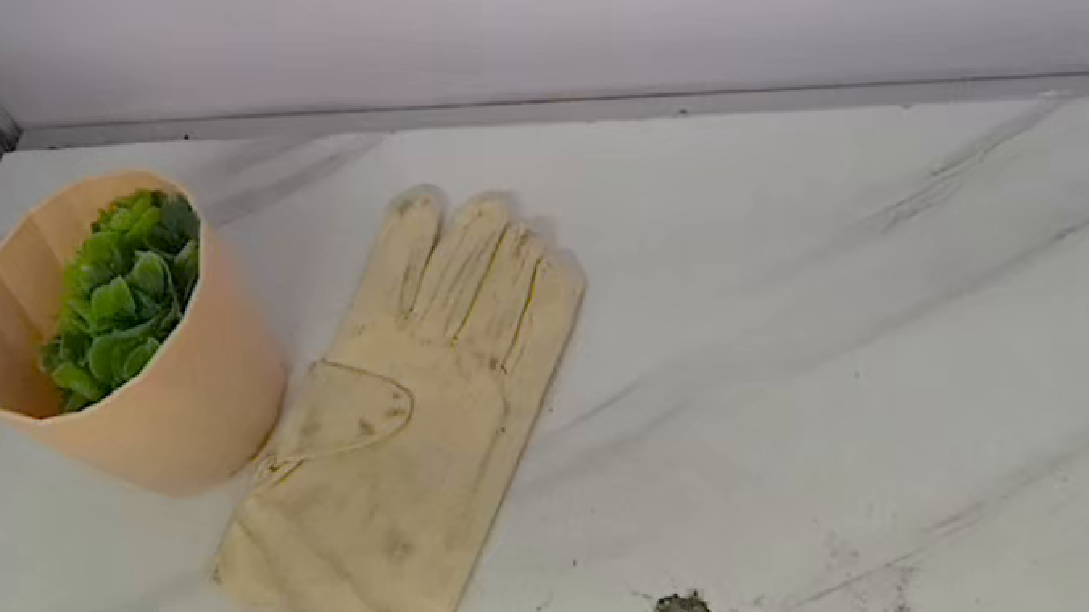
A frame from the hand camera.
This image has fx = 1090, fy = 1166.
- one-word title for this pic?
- Gardening
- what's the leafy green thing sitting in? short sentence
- It's inside a peach-colored pot.
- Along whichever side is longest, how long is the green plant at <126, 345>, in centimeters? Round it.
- about 11cm
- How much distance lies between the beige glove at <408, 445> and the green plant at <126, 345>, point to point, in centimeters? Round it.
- about 15cm
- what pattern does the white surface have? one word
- Marbled
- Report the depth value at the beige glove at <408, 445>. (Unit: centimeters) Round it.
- about 57cm
